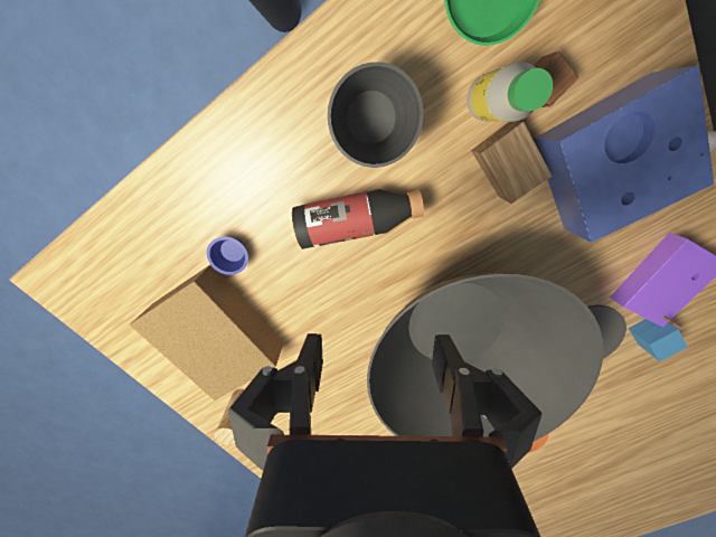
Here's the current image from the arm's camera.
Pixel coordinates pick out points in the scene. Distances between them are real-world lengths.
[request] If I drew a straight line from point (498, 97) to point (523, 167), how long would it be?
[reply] 9 cm
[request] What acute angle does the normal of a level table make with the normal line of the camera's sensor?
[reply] 24°
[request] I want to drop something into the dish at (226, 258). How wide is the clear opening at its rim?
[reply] 4 cm
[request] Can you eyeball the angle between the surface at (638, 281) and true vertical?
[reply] 1°
